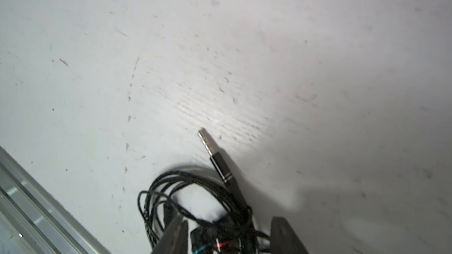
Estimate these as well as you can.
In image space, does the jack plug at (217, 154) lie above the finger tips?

yes

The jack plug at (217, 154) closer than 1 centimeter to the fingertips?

no

